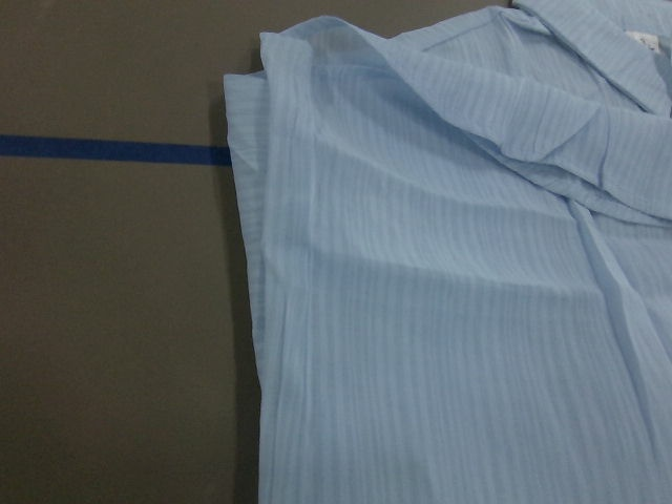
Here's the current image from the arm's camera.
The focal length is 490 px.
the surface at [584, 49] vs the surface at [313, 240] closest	the surface at [313, 240]
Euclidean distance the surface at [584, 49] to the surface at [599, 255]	15 centimetres
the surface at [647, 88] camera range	30 centimetres
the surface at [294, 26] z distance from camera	25 centimetres
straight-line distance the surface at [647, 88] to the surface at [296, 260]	26 centimetres
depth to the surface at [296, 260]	20 centimetres
